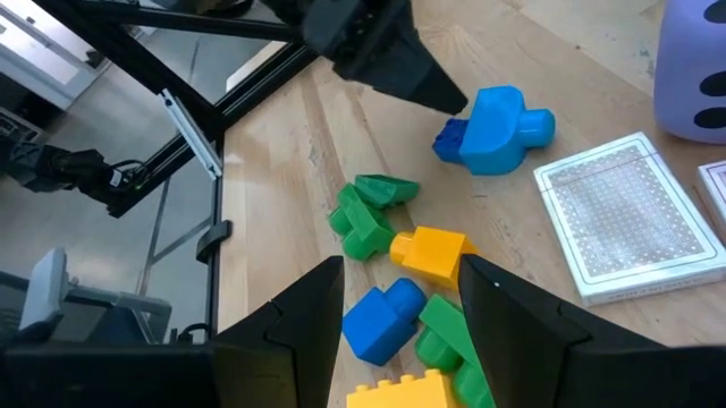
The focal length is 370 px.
| Image up/down needed from the tool axis for the blue block at (496, 128) | up |
| jaw tips to the blue block at (496, 128) forward along the gripper's pointing direction | 172 mm |
| left or right from the gripper to the blue block at (496, 128) | right |
